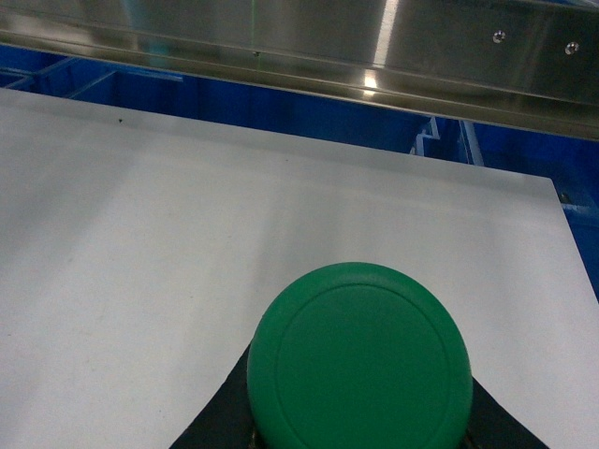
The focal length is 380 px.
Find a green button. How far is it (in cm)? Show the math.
Position in the image: (360, 361)
Opposite edges: (249, 355), (467, 355)
Apparent size = 467 - 249 = 218 px
Physical size: about 3.8 cm
Distance from the camera = focal length * physical size / apparent size = 380 * 3.8 / 218 = 6.6 cm
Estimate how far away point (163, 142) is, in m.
0.42
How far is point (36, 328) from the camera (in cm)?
27.4
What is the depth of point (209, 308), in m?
0.29
